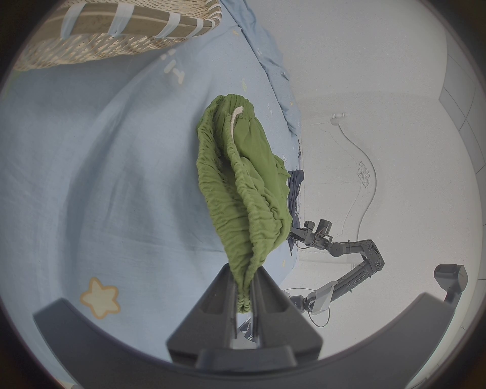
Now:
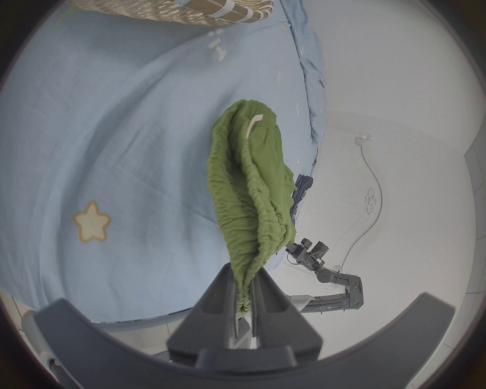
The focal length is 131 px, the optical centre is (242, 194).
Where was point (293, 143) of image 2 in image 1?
[275, 143]
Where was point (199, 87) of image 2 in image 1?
[166, 117]
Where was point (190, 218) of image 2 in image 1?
[198, 257]
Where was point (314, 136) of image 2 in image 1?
[292, 129]
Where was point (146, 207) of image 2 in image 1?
[149, 265]
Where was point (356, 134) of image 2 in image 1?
[330, 115]
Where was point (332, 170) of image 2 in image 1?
[318, 156]
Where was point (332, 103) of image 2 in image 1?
[299, 93]
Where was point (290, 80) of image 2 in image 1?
[255, 82]
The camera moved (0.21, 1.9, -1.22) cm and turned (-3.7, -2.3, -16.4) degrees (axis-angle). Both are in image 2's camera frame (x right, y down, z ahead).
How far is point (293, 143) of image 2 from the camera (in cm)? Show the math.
Same point in image 1: (275, 143)
Lens distortion: small
Corrected for the turn = (275, 143) rotated by (3.7, 2.3, 16.4) degrees = (296, 145)
Shift in x = 296 - 293 = 3 px, too small to triangulate
Depth ≈ 46.7 cm
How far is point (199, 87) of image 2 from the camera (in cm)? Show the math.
Same point in image 1: (166, 117)
Lens distortion: too large to triangulate
Depth ≈ 12.2 cm
